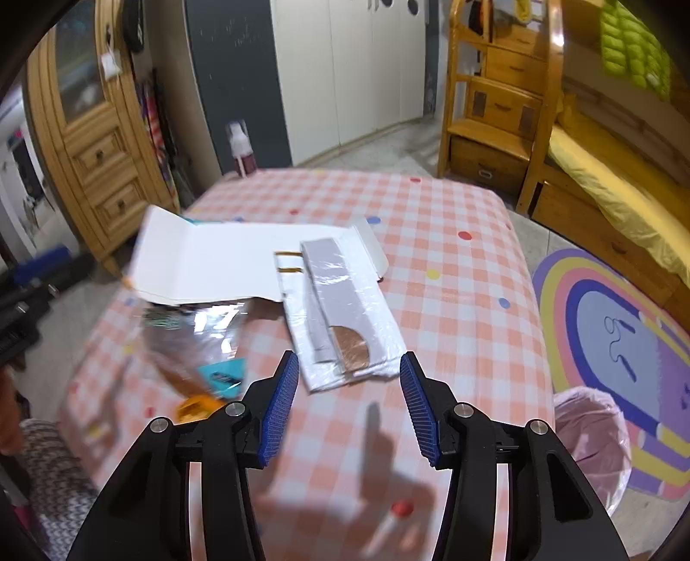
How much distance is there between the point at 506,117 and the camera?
98.0 cm

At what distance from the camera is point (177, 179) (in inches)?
41.74

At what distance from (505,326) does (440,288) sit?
0.207 ft

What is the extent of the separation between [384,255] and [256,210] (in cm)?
17.6

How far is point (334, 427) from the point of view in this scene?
146mm

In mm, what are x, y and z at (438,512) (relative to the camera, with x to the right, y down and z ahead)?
(51, 123, 105)

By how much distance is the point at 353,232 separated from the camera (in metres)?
0.242

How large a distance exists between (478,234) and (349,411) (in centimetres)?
22.0

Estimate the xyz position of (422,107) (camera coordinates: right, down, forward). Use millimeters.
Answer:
(654, -1633, 1859)

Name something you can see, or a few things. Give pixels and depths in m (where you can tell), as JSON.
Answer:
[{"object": "pink-lined bin", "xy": [591, 436]}, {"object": "orange peel", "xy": [194, 408], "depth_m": 0.134}, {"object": "packet", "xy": [345, 319], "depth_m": 0.177}]

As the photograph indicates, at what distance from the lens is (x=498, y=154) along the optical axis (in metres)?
0.973

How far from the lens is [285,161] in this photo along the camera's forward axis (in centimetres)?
116.7

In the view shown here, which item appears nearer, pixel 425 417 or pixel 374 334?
pixel 425 417

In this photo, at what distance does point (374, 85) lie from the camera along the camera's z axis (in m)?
1.311

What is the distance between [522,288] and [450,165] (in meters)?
1.250

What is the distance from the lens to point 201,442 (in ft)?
0.201

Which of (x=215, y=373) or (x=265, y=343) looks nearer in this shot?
(x=215, y=373)

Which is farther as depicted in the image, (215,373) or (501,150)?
(501,150)
